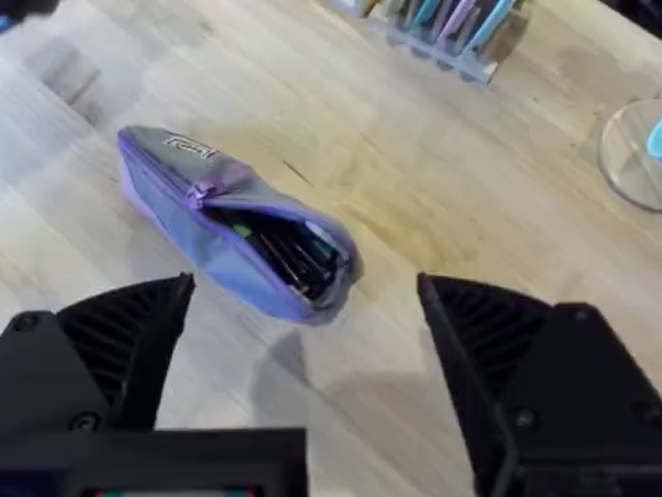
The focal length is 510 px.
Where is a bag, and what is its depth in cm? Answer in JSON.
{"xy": [268, 246], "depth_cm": 37.7}
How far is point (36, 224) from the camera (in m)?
0.46
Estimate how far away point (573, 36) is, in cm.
47.5
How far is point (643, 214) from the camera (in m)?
0.43
